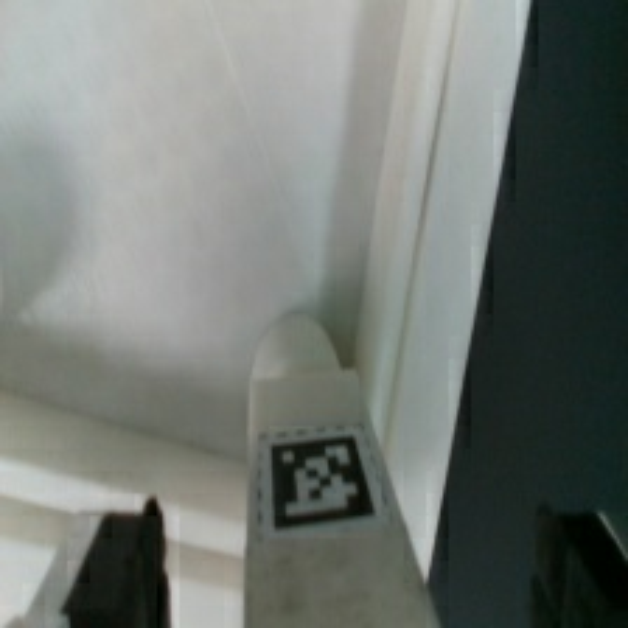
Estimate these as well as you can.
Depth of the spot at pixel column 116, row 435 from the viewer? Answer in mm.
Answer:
Approximately 153 millimetres.
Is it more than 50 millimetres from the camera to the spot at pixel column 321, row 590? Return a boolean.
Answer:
True
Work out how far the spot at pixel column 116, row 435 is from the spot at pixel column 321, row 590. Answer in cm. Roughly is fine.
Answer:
10 centimetres
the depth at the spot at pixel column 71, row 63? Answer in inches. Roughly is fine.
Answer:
Roughly 5 inches.
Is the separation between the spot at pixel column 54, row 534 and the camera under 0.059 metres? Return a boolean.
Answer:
False
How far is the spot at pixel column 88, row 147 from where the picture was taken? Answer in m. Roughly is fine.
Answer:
It's 0.14 metres away.
